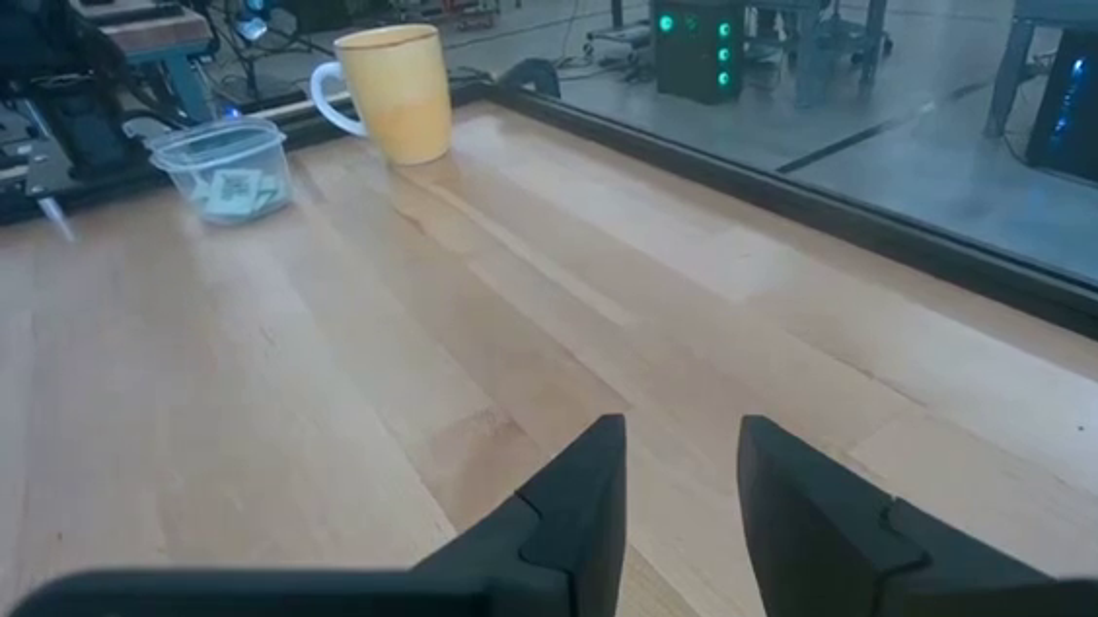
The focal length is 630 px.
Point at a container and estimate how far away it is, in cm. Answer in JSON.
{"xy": [222, 158], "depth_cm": 46.6}
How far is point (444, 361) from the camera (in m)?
0.336
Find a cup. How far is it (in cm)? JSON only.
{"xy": [392, 67], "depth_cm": 51.4}
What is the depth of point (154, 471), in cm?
28.5
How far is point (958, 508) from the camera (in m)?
0.236
